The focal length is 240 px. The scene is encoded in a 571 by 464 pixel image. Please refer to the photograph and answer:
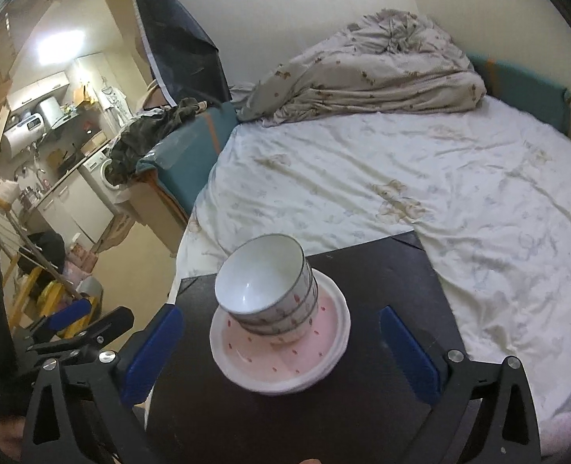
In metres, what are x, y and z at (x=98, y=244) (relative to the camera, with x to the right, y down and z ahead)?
(-2.011, 0.127, 2.019)

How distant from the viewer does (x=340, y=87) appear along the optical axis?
926mm

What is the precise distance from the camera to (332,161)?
2.145ft

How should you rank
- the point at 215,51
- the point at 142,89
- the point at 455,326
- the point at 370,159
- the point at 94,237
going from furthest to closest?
the point at 142,89
the point at 94,237
the point at 215,51
the point at 370,159
the point at 455,326

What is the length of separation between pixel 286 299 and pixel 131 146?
854 mm

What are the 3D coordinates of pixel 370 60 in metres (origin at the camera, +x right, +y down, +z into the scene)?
(0.385, -0.769, 0.827)

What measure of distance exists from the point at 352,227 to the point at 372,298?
165mm

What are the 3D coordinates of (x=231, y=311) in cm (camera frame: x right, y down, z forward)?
(-5.7, 8.3, 23.9)

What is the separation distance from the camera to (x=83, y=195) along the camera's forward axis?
1.903 metres

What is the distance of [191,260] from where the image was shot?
0.533 m

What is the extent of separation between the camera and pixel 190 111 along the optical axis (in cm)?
74.7

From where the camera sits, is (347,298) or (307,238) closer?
(347,298)

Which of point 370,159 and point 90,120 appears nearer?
point 370,159

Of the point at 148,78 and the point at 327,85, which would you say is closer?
the point at 327,85

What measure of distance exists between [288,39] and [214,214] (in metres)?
1.384

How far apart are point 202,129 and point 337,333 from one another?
852 millimetres

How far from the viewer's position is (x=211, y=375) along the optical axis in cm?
31.5

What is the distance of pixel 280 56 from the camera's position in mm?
1287

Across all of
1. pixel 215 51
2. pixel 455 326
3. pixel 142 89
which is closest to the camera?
pixel 455 326

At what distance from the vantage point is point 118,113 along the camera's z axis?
232.3 centimetres

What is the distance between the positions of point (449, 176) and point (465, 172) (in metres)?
0.050

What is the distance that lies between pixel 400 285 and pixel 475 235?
16.7 centimetres

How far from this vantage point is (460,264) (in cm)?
30.8
